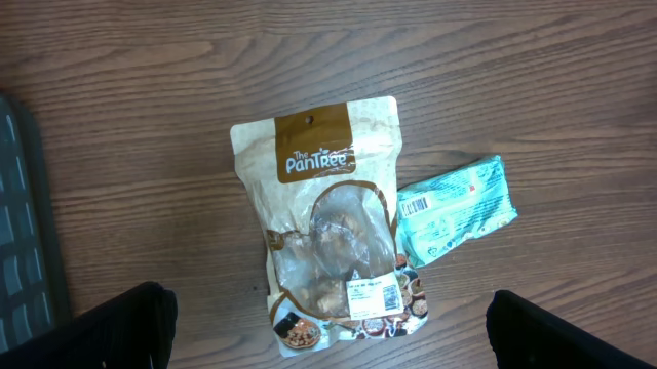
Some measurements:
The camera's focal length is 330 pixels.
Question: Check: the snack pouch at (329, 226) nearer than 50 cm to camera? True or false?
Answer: true

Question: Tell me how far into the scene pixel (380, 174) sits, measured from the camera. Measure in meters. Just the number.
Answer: 0.308

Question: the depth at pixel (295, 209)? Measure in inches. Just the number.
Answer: 11.5

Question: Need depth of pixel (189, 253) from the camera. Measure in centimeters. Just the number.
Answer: 31.9

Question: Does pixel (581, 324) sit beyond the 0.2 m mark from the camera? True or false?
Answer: true

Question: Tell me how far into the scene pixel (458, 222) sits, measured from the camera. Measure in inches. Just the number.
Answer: 12.6

